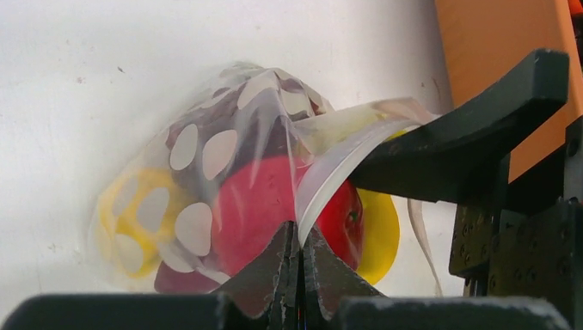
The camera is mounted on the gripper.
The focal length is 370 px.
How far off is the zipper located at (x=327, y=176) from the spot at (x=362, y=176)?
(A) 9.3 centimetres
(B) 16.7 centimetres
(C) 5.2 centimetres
(C)
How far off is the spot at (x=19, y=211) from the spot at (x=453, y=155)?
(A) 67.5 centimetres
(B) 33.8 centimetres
(B)
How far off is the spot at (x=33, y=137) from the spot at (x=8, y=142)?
1.9 centimetres
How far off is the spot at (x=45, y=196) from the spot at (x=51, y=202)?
0.7 centimetres
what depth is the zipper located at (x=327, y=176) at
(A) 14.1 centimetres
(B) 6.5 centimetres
(A)
